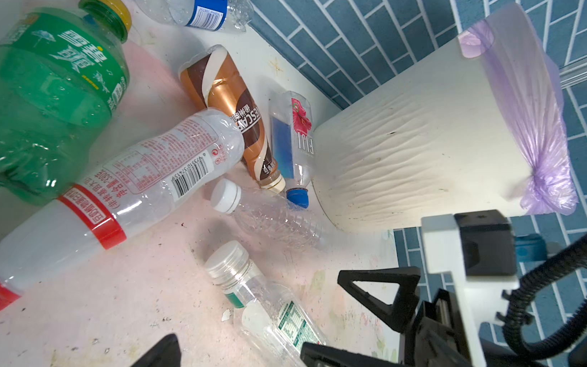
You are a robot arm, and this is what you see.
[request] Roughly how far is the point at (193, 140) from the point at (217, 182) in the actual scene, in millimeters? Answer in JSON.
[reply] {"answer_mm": 81}
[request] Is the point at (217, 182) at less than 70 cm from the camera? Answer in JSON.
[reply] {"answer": true}
